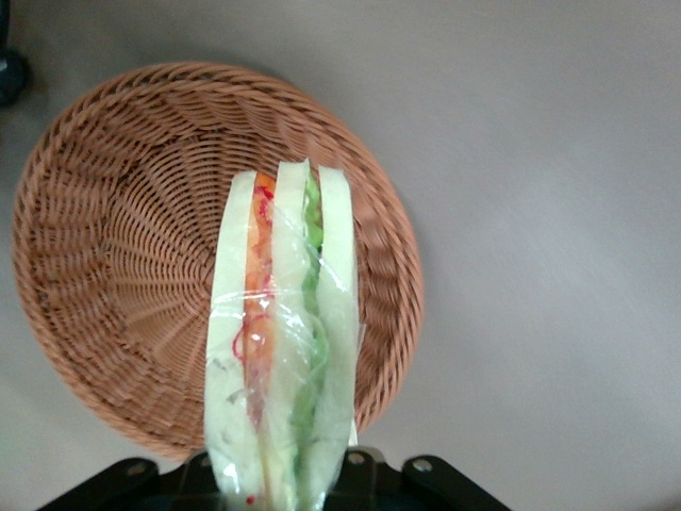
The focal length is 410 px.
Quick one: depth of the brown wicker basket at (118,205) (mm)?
310

